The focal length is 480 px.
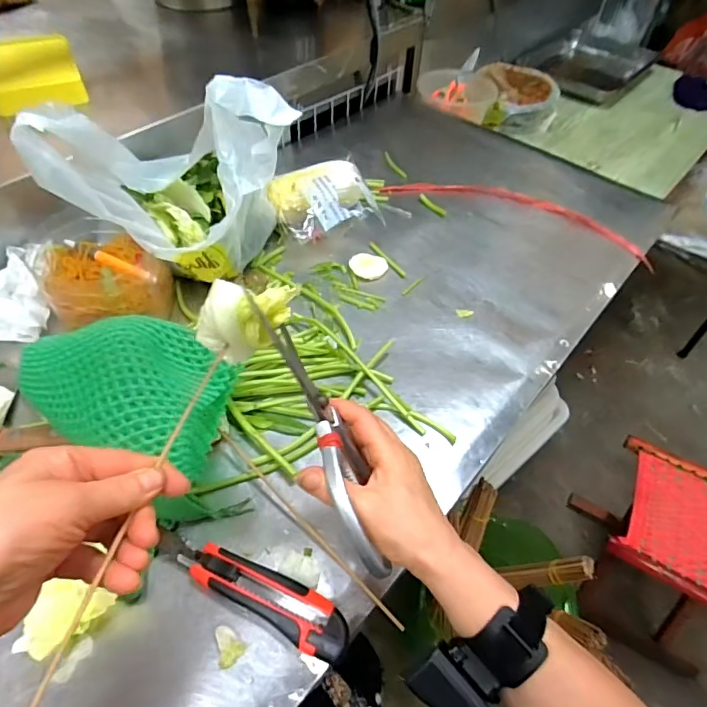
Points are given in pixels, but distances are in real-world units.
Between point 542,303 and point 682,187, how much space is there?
1283 millimetres

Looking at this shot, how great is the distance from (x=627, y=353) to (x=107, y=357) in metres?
1.477

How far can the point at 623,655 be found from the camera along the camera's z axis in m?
0.960

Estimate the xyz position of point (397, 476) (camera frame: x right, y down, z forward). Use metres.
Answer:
(0.031, 0.087, 0.340)

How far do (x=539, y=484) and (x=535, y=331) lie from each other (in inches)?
27.48

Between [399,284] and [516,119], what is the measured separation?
2.523 feet

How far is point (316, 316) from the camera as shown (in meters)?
0.618

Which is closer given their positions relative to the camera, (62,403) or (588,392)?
(62,403)

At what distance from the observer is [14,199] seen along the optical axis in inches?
23.82

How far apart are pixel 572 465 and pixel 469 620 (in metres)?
1.053

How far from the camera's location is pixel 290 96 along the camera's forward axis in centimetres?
80.3

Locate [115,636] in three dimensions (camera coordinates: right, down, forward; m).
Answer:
(-0.193, 0.230, 0.392)

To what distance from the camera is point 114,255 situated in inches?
22.76

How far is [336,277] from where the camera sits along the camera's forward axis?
66.1 cm

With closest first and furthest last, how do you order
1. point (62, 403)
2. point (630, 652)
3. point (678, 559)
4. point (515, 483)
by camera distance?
point (62, 403), point (678, 559), point (630, 652), point (515, 483)

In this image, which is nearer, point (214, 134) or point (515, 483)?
point (214, 134)

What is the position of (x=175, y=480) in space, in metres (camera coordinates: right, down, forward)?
(-0.105, 0.075, 0.285)

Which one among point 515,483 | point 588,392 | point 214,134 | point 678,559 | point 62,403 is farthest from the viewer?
point 588,392

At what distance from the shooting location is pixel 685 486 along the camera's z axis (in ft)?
2.894

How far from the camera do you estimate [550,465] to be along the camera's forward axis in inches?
48.16

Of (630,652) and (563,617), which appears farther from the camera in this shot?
(630,652)

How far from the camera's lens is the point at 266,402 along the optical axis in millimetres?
530

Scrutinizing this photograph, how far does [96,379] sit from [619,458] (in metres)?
1.222
